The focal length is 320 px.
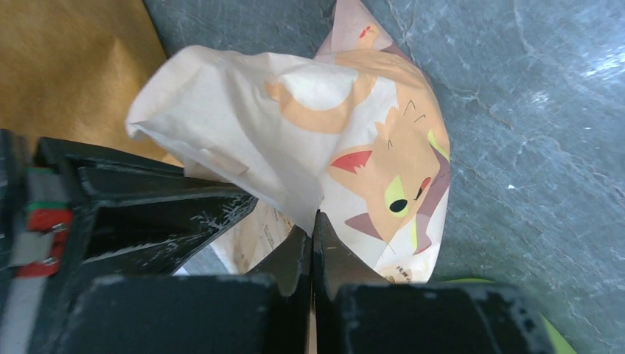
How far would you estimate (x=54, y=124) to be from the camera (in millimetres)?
236

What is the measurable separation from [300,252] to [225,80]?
79 millimetres

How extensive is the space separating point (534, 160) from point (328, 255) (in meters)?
0.232

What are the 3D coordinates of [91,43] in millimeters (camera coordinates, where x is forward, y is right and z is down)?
(241, -173, -103)

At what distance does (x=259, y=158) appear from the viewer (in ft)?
0.466

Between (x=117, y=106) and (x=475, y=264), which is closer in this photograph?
(x=117, y=106)

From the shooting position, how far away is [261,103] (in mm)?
141

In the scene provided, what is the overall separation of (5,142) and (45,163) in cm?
1.2

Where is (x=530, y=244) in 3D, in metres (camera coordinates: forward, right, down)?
(0.283, 0.191, 0.060)

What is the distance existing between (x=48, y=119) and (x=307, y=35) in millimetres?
209

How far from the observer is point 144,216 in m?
0.122

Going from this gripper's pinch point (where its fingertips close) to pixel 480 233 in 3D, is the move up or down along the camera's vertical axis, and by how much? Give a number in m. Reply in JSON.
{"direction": "down", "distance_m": 0.034}

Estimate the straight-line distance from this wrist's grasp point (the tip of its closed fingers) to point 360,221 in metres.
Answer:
0.037

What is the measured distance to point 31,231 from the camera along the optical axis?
0.079m

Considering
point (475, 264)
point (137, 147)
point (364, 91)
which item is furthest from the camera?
point (475, 264)

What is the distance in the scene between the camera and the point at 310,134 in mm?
155

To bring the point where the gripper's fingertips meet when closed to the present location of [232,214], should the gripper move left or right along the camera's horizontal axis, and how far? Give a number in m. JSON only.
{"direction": "left", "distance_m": 0.040}

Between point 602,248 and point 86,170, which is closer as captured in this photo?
point 86,170

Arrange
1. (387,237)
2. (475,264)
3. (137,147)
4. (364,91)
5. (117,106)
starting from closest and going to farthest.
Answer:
(364,91) < (387,237) < (117,106) < (137,147) < (475,264)

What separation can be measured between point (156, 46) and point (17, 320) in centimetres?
31.0

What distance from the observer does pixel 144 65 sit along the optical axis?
287mm

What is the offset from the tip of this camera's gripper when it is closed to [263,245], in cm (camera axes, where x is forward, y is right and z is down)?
(2.0, -2.7, 1.8)

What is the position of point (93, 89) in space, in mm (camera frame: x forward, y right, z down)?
(257, -183, -72)

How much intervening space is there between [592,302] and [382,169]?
26.4 centimetres

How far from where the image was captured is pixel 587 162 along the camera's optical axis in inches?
9.11

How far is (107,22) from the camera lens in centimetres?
25.6

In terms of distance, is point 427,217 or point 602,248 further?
point 602,248
